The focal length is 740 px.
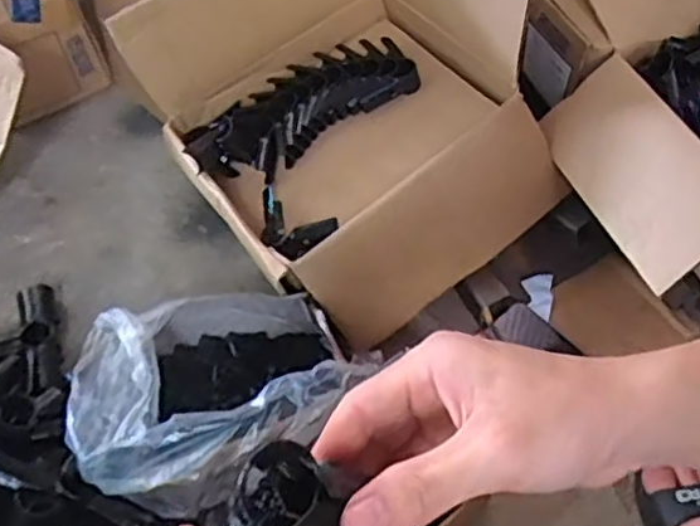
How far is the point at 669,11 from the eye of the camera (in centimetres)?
88.0

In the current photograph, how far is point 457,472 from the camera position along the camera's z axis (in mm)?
291

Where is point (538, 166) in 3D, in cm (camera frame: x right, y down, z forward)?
(21.0, -10.6, 79.9)

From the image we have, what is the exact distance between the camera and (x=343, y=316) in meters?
0.808

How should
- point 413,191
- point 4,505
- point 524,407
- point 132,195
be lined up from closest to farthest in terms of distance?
point 524,407 < point 4,505 < point 413,191 < point 132,195

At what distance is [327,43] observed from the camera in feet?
3.148

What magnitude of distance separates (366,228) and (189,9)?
0.332 meters

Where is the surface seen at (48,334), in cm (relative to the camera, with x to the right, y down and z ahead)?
(-30.1, 6.5, 88.2)

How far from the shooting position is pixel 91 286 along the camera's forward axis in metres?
0.941

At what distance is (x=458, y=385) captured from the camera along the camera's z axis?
316 millimetres

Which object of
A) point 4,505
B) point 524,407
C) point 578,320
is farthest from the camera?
point 578,320

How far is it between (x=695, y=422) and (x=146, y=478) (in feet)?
1.655

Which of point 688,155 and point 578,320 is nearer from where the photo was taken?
point 688,155

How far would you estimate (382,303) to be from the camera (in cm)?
82.1

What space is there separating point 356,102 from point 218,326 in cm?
29.8

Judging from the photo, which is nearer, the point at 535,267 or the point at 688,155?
the point at 688,155

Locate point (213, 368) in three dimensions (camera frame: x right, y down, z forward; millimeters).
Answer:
(-124, 97, 799)

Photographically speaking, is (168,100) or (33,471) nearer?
(33,471)

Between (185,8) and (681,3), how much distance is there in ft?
2.017

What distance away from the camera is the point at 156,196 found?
1.031 meters

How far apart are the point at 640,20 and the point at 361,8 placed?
371 mm

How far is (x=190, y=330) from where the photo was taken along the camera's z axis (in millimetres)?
830

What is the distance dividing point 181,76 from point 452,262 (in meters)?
0.382
